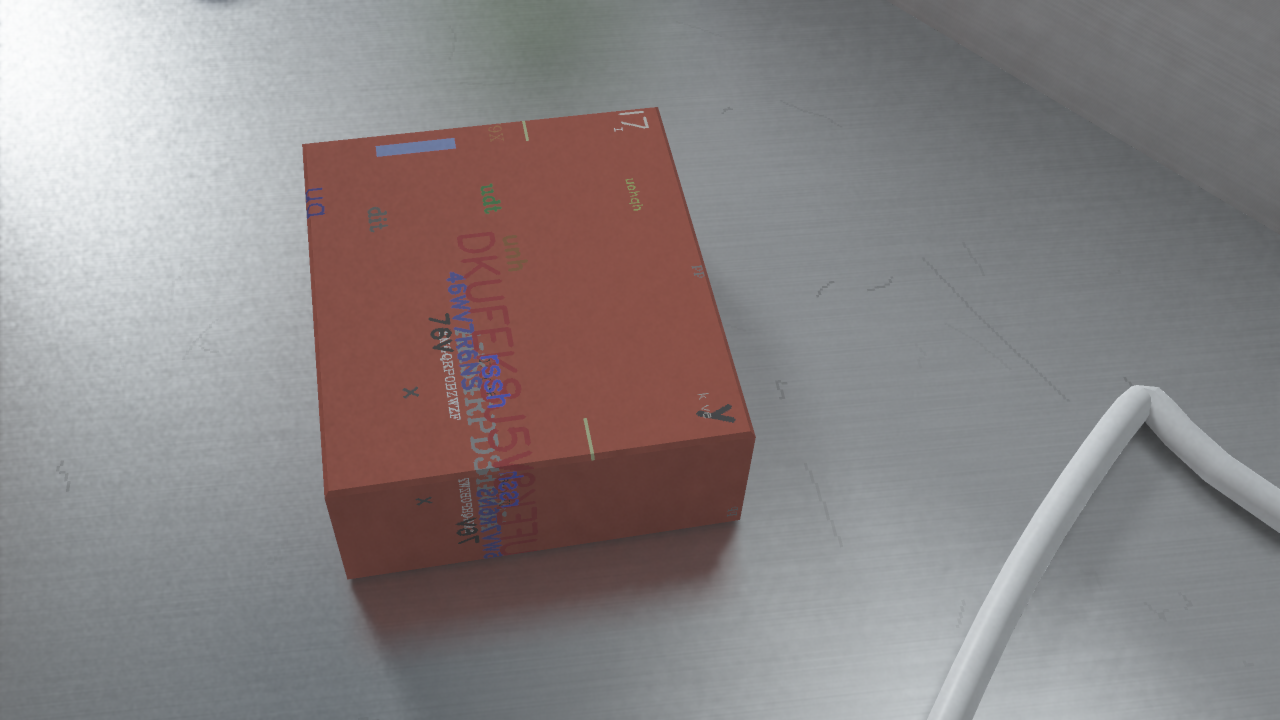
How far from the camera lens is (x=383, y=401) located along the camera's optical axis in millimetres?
226

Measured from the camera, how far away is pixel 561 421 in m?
0.224

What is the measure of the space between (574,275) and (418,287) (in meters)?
0.028

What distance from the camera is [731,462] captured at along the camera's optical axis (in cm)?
23.0

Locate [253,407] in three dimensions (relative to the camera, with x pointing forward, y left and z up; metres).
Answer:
(0.259, 0.074, -0.009)

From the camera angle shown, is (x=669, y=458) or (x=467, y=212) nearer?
(x=669, y=458)

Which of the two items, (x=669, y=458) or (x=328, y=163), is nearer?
(x=669, y=458)

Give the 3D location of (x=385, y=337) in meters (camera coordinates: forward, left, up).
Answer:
(0.234, 0.044, 0.004)

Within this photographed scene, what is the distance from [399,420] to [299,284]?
67 mm

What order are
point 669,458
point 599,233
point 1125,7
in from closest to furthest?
1. point 669,458
2. point 599,233
3. point 1125,7

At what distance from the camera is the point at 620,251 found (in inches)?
9.76

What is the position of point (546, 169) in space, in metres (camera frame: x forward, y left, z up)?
(0.260, 0.018, 0.037)

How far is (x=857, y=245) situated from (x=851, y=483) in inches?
2.40

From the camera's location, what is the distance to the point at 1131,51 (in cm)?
29.8

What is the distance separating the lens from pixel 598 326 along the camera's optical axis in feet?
0.778

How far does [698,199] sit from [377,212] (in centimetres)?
7.7

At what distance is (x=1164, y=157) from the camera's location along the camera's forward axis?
30.8 cm

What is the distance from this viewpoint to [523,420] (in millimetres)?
224

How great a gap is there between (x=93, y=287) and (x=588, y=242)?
10.6 centimetres

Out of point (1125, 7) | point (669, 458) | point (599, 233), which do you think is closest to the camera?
point (669, 458)

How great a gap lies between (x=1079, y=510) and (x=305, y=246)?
164 mm

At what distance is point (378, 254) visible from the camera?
9.66 inches
